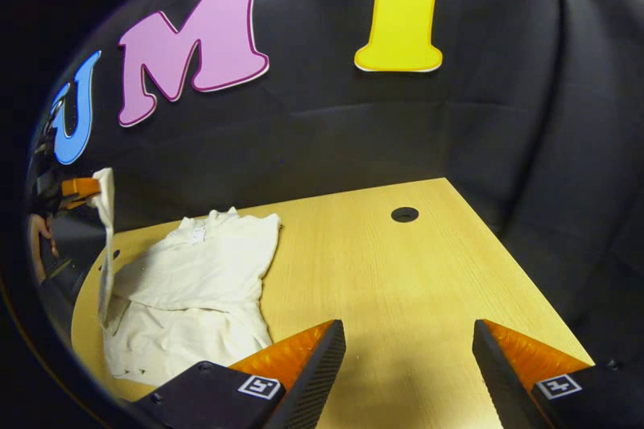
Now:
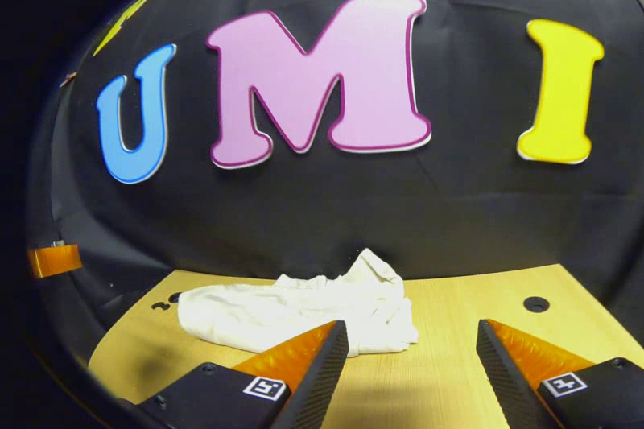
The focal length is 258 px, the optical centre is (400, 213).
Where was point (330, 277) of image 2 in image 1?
[221, 210]
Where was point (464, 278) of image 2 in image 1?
[337, 193]
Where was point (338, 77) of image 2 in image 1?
[197, 41]
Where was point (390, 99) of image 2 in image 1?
[234, 46]
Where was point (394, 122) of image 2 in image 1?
[238, 62]
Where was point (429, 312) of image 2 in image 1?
[301, 226]
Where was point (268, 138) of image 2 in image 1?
[153, 97]
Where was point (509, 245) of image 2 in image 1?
[372, 156]
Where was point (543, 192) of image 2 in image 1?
[395, 102]
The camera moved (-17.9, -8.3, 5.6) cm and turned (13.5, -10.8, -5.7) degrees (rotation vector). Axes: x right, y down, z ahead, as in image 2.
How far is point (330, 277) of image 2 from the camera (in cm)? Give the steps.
Same point in image 1: (221, 210)
Lens distortion: too large to triangulate
Depth by eye ≈ 52.0 cm
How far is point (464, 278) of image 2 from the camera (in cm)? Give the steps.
Same point in image 1: (337, 193)
Lens distortion: too large to triangulate
Depth by eye ≈ 54.5 cm
